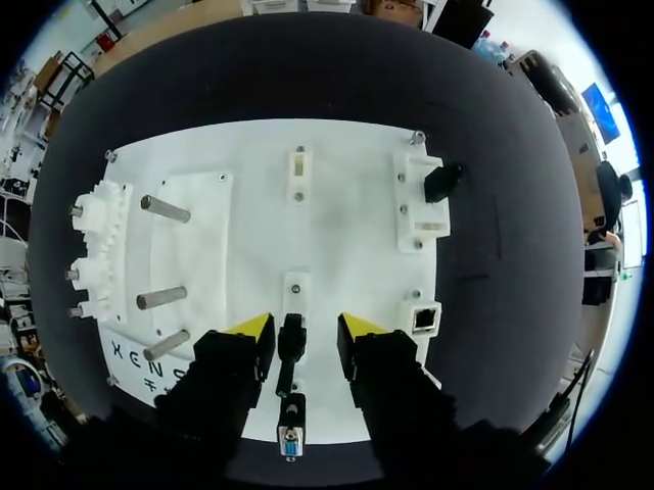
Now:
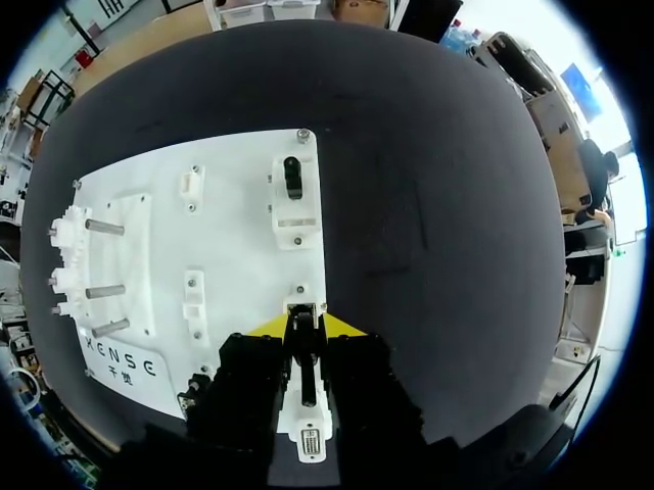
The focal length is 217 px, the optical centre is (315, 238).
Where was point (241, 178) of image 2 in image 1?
[357, 171]
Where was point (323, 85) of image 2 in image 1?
[416, 89]
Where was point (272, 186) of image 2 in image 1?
[405, 185]
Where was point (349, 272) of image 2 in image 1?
[448, 276]
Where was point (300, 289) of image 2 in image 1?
[416, 294]
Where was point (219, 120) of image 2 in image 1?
[315, 103]
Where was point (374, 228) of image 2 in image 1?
[467, 236]
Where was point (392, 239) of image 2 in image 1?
[479, 247]
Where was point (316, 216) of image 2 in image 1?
[445, 222]
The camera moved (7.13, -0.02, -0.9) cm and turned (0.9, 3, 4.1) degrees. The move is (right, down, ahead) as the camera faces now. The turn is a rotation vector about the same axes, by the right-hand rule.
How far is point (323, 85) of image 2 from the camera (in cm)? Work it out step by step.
Match in image 1: (416, 89)
Lens distortion: too large to triangulate
Estimated depth ≈ 17.1 cm
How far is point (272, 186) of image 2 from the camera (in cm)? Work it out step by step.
Match in image 1: (405, 185)
Lens distortion: too large to triangulate
Estimated depth ≈ 12.9 cm
